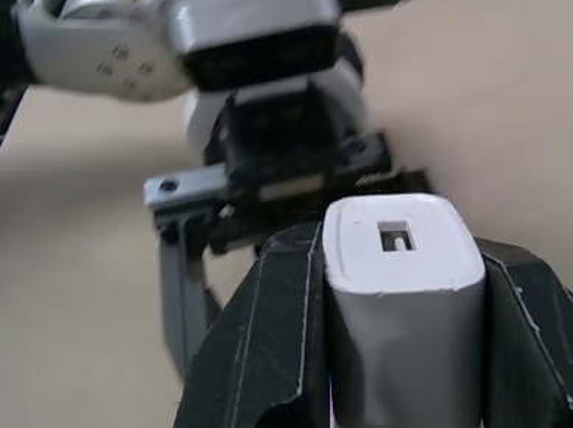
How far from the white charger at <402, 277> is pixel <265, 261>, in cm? About 1.8 centimetres apart.
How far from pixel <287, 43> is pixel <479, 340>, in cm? About 9.4 centimetres apart.
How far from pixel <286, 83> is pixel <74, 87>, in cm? About 12.9 centimetres apart.
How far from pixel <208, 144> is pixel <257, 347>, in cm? About 15.0 centimetres apart.
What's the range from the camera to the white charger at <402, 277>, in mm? 74 millimetres or so.
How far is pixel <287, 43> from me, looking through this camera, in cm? Its depth is about 14.4 centimetres.
